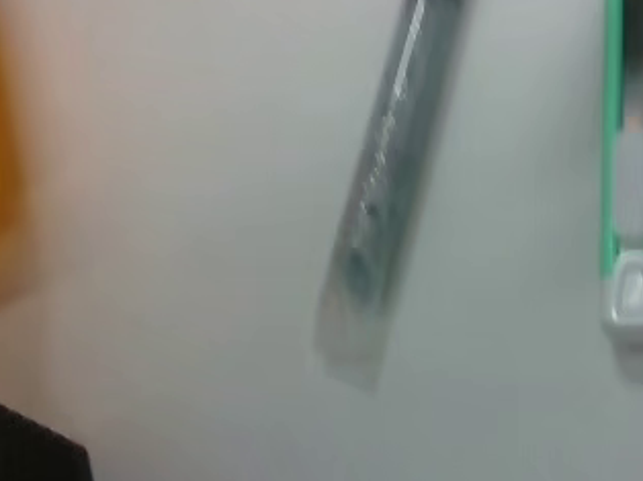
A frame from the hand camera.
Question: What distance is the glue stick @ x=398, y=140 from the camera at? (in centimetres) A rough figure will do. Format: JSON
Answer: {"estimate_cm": 34}

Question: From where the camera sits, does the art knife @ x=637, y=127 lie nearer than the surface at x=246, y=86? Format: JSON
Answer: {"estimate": true}

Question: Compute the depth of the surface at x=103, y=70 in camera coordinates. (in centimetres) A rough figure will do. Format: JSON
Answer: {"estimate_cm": 41}

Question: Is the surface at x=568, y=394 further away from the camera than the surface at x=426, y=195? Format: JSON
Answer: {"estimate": false}

